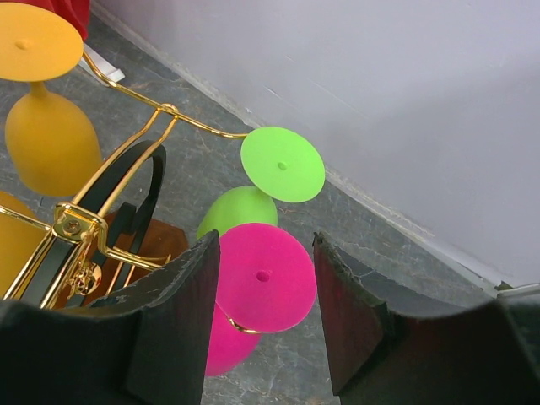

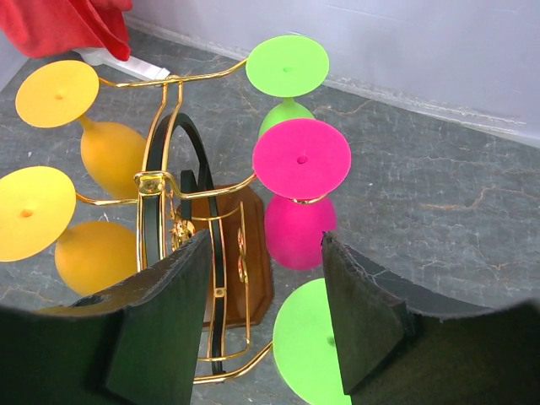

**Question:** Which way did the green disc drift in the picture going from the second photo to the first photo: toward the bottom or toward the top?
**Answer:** Toward the bottom.

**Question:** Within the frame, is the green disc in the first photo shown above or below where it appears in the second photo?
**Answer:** Below.

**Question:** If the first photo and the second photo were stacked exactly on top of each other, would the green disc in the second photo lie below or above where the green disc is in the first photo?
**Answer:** Above.

